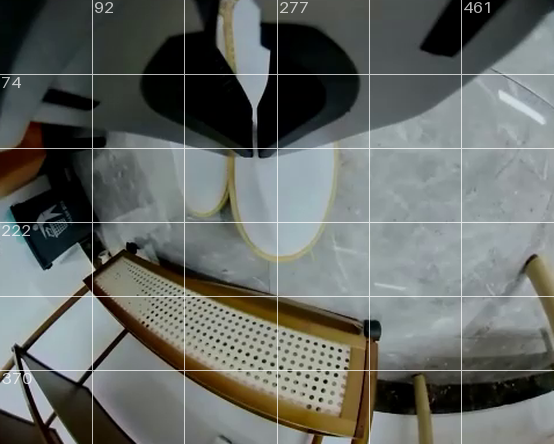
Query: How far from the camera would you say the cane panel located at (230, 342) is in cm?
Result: About 22.4 centimeters from the camera.
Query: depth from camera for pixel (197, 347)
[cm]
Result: 21.0 centimeters, roughly.
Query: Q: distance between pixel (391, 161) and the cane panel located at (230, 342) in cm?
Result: approx 32.0 centimeters
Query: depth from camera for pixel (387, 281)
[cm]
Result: About 23.3 centimeters.
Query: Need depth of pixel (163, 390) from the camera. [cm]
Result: It's about 31.4 centimeters away.
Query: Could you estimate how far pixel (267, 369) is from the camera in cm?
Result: About 19.4 centimeters.
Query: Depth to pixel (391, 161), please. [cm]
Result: About 17.1 centimeters from the camera.
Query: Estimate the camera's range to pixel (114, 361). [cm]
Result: Approximately 34.0 centimeters.
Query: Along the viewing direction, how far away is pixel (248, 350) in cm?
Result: About 21.6 centimeters.
